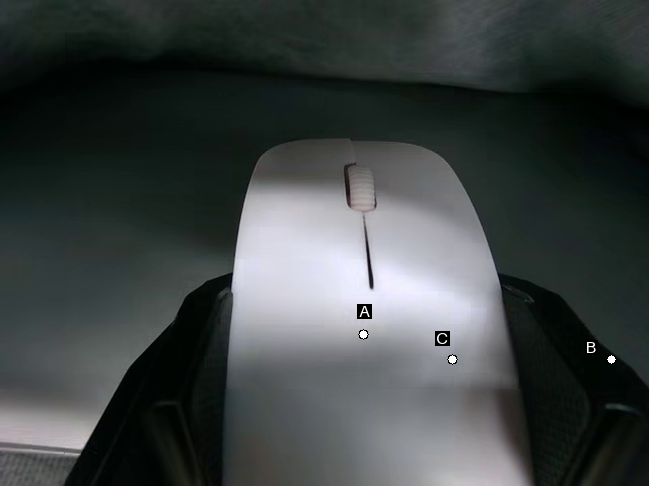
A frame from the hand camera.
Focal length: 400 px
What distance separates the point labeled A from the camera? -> Approximately 74 mm
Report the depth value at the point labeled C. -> Approximately 74 mm
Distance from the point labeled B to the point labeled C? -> Approximately 25 mm
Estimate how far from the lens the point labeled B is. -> Approximately 63 mm
